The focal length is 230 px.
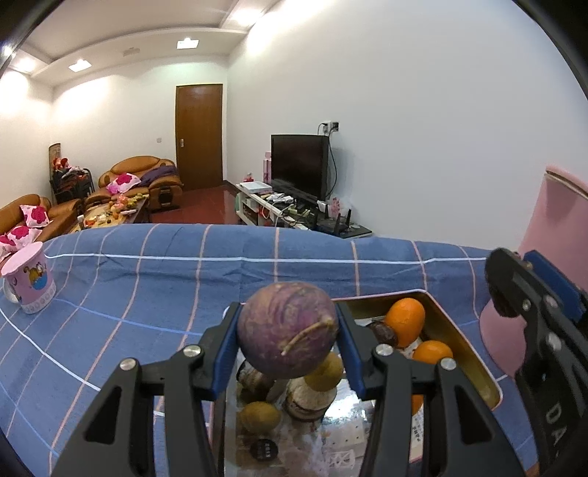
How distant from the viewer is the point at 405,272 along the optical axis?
24.0cm

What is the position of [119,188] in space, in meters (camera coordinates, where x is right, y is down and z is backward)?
(-2.373, -0.891, -2.445)

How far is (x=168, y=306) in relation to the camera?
22.5cm

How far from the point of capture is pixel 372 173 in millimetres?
1223

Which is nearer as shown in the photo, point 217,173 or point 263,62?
point 263,62

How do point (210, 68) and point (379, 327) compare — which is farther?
point (210, 68)

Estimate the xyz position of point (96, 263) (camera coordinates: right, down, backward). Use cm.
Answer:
(-28.9, 1.9, -24.9)

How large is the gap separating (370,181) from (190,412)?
1.396m

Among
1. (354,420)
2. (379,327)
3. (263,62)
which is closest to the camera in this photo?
(354,420)

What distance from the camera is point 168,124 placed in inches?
124.91

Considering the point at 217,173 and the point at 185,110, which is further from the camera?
the point at 217,173

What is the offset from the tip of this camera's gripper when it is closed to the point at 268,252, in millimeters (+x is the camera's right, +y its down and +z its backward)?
(-21, -33, -123)

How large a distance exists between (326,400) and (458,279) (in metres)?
0.234

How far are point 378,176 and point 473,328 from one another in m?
1.161

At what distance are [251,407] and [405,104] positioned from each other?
52.05 inches

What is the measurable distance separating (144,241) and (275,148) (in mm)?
1842

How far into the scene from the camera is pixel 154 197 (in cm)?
268.6

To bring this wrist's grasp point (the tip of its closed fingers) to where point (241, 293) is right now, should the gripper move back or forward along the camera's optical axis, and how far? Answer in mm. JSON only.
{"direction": "forward", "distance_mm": 105}

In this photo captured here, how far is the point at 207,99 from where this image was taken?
3.322m

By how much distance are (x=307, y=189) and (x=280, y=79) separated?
1364mm

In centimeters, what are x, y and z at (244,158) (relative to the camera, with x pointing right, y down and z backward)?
(-64.6, -137.9, -312.5)

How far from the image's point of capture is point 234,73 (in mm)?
2921

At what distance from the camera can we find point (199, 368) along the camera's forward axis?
69 millimetres

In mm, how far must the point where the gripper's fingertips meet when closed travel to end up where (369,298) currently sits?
103

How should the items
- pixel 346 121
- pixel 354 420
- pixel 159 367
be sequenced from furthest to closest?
pixel 346 121
pixel 354 420
pixel 159 367

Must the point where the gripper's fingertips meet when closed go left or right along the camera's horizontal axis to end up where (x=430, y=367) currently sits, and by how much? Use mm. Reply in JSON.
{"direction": "right", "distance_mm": 56}

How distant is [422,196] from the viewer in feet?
3.166
